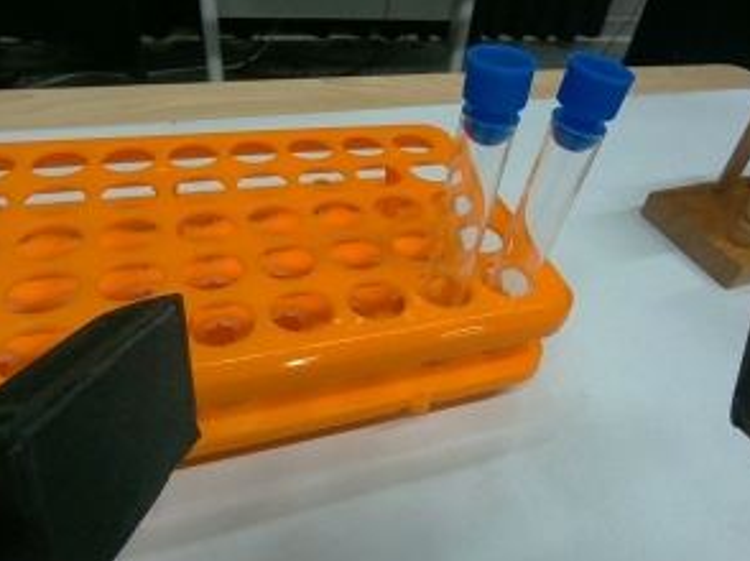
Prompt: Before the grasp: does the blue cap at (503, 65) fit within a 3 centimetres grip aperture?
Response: yes

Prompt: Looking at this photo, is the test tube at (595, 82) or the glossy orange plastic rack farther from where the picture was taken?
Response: the glossy orange plastic rack

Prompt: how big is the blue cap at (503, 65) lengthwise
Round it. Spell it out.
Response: two centimetres

